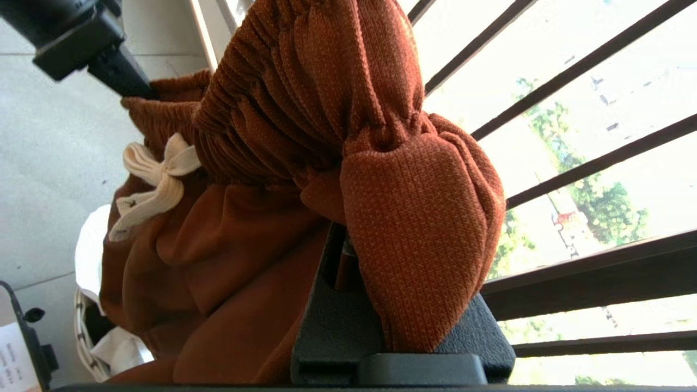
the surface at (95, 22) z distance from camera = 24 centimeters
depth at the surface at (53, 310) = 76 centimeters
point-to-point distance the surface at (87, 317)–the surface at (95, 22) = 48 centimeters
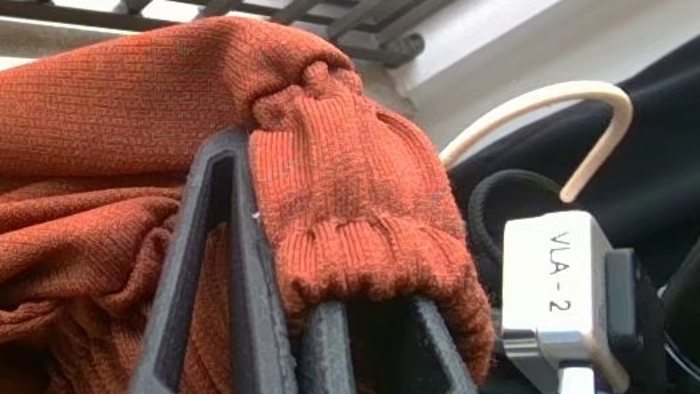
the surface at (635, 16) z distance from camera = 142 centimeters
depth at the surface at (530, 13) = 145 centimeters
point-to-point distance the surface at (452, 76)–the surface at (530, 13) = 18 centimeters
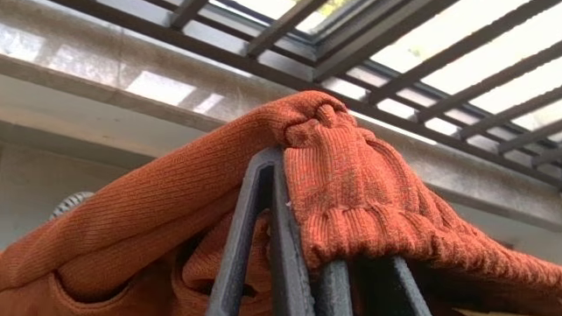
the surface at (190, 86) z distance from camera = 87 centimeters
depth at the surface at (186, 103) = 86 centimeters
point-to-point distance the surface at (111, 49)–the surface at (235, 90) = 21 centimeters
